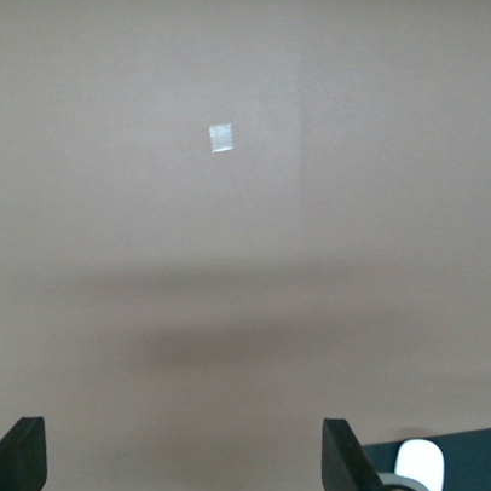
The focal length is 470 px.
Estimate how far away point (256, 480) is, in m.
0.604
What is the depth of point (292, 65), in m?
0.530
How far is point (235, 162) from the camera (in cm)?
54.8
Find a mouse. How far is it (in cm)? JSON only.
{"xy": [415, 466], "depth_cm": 58.0}
